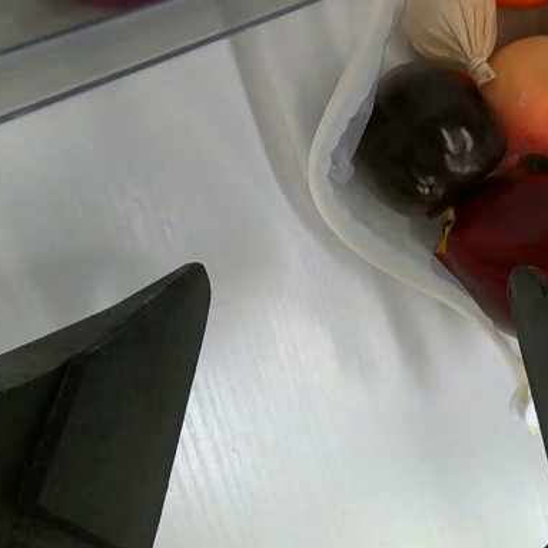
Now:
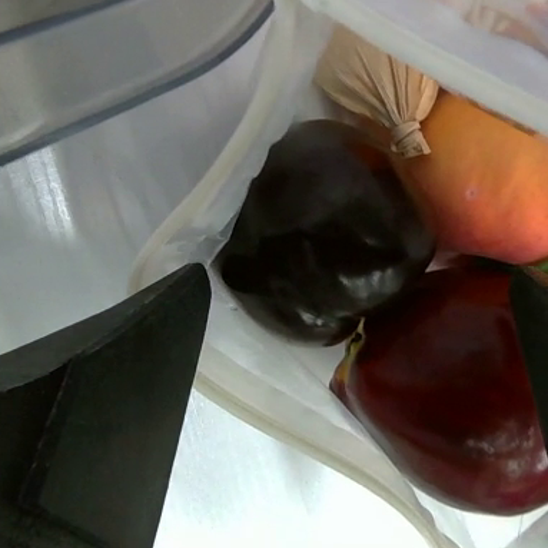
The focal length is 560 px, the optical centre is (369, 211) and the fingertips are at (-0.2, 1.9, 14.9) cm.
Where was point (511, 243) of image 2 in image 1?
out of view
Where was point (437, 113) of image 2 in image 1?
[496, 52]
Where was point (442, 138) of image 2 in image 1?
[502, 66]
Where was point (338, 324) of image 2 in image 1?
[443, 190]
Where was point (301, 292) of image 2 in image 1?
[415, 168]
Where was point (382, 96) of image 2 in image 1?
[459, 39]
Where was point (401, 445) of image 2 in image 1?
[488, 284]
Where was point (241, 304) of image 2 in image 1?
[370, 181]
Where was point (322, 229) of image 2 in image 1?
[430, 123]
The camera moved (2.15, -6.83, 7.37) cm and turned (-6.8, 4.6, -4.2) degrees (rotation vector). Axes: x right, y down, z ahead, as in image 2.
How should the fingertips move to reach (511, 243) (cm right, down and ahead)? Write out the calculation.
Same point in image 1: out of view, so can't triangulate
Estimated depth ≈ 18.2 cm
Right of the camera = (x - centre x) · depth / focal length = (511 - 369) · 18.2 / 560 = 4.6 cm
Down from the camera = (y - centre y) · depth / focal length = (243 - 211) · 18.2 / 560 = 1.0 cm
Offset = (right, down, depth) - fingertips = (4.6, 1.0, 18.2) - (-0.2, 1.9, 14.9) = (4.8, -0.9, 3.3) cm
Between the fingers? no
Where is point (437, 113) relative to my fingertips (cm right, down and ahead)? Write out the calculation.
Same point in image 1: (496, 52)
Lens distortion: small
Corrected for the turn = (496, 52) rotated by (6.8, -4.6, 4.2) degrees = (468, -11)
Shift in y = -11 - 113 = -124 px
Pixels from centre = -11 - 211 = -222 px
Depth = (focal length · move down - pixels from centre · move ahead) / shift = (560 · (-6.83) - (-222) · 7.37) / (-124) = (-3824.8 - (-1636.14)) / (-124) = -2188.66 / (-124) = 17.7 cm
Right of the camera = (x - centre x) · depth / focal length = (437 - 369) · 17.7 / 560 = 2.1 cm
Down from the camera = (y - centre y) · depth / focal length = (113 - 211) · 17.7 / 560 = -3.1 cm
Offset = (right, down, depth) - fingertips = (2.1, -3.1, 17.7) - (-0.2, 1.9, 14.9) = (2.3, -5.0, 2.8) cm
Between the fingers? no
